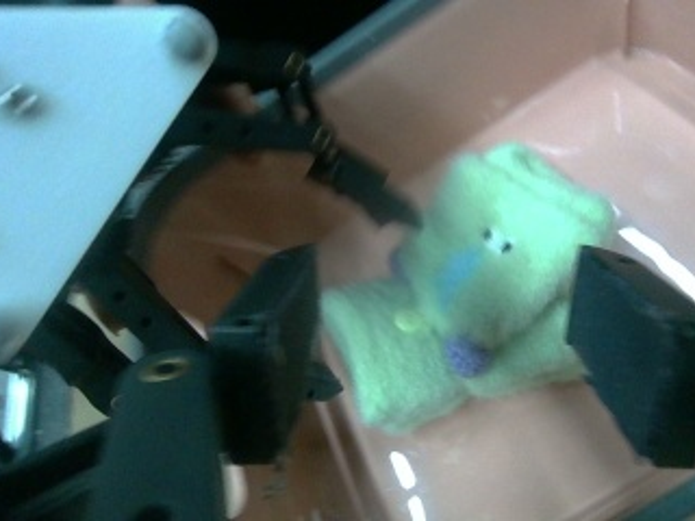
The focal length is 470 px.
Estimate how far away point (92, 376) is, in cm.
11.3
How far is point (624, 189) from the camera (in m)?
0.214
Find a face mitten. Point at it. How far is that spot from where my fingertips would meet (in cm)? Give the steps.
Where the fingertips would meet: pixel (436, 287), depth ~ 11.2 cm
Face mitten: pixel (448, 331), depth ~ 17.0 cm
Forward = object depth - fingertip depth = 17.0 - 11.2 = 5.8 cm
Right of the fingertips ~ 0.9 cm
Down from the fingertips ~ 1.9 cm
Distance = sqrt(forward**2 + right**2 + down**2) = sqrt(5.8**2 + 0.9**2 + 1.9**2) = 6.2 cm
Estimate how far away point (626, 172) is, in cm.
21.8
